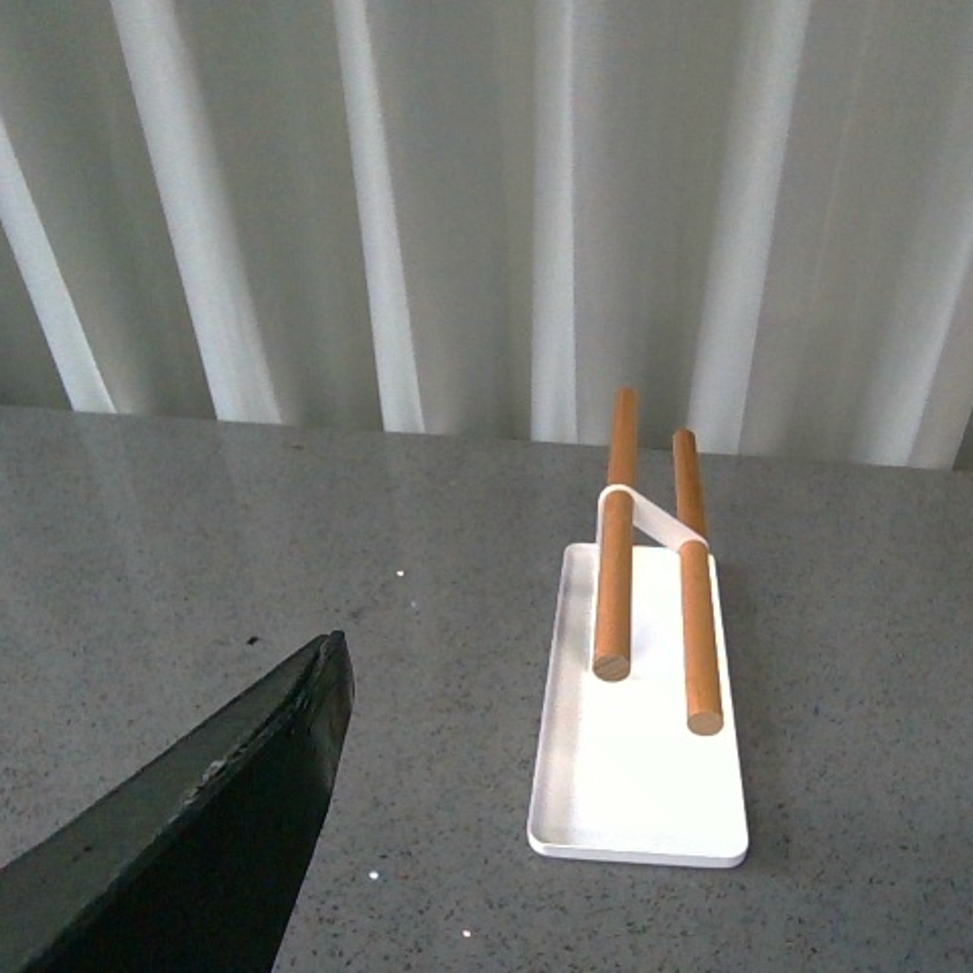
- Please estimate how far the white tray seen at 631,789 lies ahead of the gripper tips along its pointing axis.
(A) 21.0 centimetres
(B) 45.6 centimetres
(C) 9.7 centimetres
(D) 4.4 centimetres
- A
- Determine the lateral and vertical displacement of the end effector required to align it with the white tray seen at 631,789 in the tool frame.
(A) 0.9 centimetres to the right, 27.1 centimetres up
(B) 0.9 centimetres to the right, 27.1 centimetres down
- B
